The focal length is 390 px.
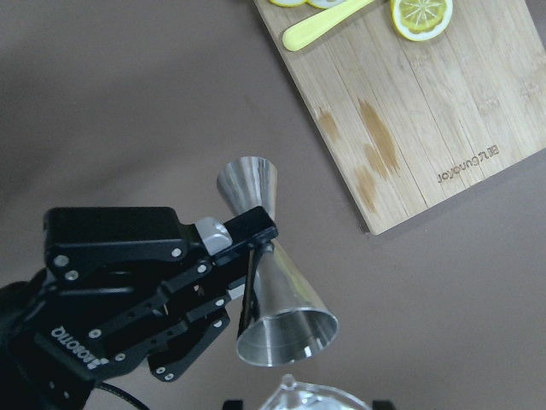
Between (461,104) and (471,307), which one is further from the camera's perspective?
(471,307)

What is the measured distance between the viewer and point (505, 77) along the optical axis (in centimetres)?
40.2

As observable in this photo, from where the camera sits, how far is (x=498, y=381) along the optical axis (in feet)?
1.55

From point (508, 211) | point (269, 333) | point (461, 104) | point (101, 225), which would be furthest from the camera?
point (508, 211)

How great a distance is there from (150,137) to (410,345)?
37.9cm

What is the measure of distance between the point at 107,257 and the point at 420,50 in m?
0.36

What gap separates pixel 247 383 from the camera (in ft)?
1.53

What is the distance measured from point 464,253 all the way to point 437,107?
0.17m

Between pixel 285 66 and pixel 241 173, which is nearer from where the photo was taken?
pixel 241 173

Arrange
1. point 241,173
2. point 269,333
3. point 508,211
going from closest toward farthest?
1. point 269,333
2. point 241,173
3. point 508,211

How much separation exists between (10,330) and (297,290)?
4.96 inches

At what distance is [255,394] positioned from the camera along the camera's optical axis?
1.538ft

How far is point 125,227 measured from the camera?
17.5 cm

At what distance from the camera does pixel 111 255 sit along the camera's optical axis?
0.17 metres

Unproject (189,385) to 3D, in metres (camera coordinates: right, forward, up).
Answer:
(-0.099, 0.465, -0.215)

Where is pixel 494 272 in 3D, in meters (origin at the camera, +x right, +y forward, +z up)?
(0.252, 0.451, -0.078)

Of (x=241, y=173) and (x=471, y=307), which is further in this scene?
(x=471, y=307)

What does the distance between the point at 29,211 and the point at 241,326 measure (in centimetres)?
36.5

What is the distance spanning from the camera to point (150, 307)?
0.19m

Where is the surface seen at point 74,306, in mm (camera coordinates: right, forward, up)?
(-90, 178, -46)

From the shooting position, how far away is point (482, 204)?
43.9cm

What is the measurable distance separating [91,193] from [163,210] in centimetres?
27.8

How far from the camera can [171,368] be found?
9.06 inches
